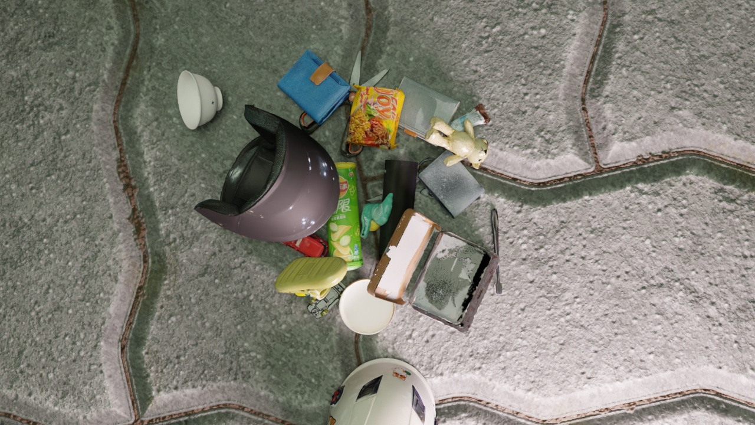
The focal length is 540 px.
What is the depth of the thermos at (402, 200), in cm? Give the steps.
Edge pixels: (390, 159), (381, 256)
True size across the line of sight: about 19.7 cm
Apparent size = sqrt((390 - 381)^2 + (256 - 159)^2) = 97 px
Distance from the camera = focal length * true size / apparent size = 540 * 19.7 / 97 = 109.7 cm
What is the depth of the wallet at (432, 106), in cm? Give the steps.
Edge pixels: (398, 87), (455, 113)
True size across the line of sight: about 13.1 cm
Apparent size = sqrt((455 - 398)^2 + (113 - 87)^2) = 63 px
Distance from the camera = focal length * true size / apparent size = 540 * 13.1 / 63 = 112.3 cm
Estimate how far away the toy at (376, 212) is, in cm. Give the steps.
Edge pixels: (392, 193), (361, 237)
True size across the line of sight: about 10.8 cm
Apparent size = sqrt((392 - 361)^2 + (237 - 193)^2) = 54 px
Distance from the camera = focal length * true size / apparent size = 540 * 10.8 / 54 = 108.0 cm
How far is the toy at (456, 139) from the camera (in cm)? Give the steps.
Edge pixels: (424, 140), (486, 140)
True size across the line of sight: about 12.5 cm
Apparent size = 486 - 424 = 62 px
Distance from the camera = focal length * true size / apparent size = 540 * 12.5 / 62 = 108.9 cm
